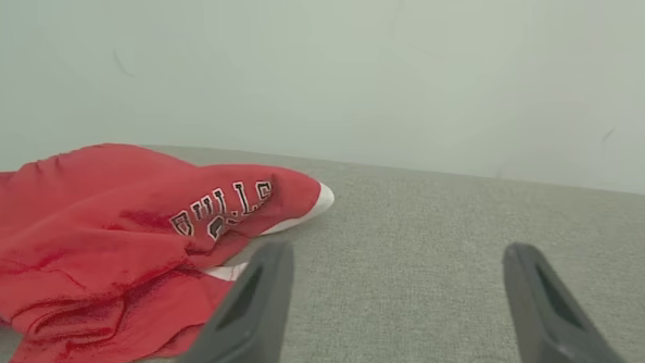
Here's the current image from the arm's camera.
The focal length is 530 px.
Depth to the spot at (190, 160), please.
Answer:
About 494 millimeters
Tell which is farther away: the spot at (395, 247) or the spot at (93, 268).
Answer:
The spot at (395, 247)
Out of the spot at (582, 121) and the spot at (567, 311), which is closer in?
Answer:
The spot at (567, 311)
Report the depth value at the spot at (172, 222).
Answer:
About 285 millimeters
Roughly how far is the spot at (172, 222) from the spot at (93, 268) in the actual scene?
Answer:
About 44 millimeters
